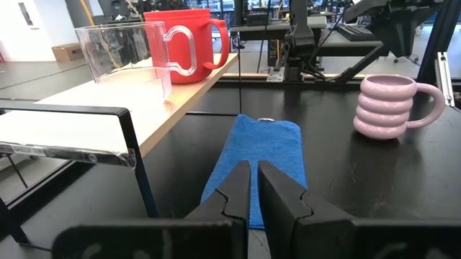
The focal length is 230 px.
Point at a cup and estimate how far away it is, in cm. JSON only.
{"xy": [124, 47], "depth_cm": 18.4}
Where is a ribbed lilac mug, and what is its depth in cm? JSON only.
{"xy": [382, 122], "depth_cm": 41.2}
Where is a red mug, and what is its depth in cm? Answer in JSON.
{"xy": [194, 19], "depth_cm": 28.6}
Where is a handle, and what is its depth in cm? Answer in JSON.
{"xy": [426, 88], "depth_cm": 40.0}
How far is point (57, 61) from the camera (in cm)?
509.9
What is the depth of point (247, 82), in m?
0.79
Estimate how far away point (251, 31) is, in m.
1.14
